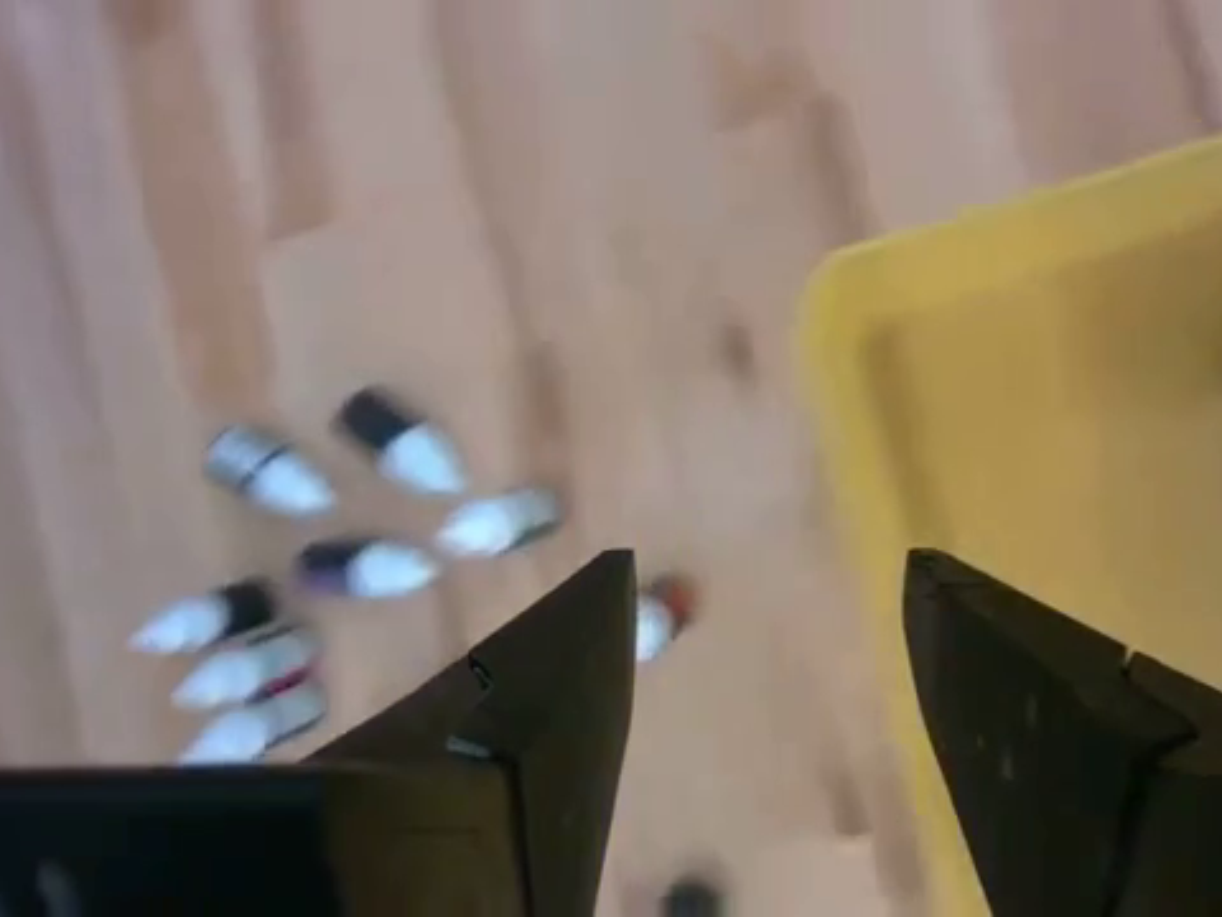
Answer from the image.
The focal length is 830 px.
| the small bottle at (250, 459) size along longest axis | 48 millimeters |
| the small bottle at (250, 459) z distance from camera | 290 millimeters |
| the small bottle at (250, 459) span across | 23 millimeters |
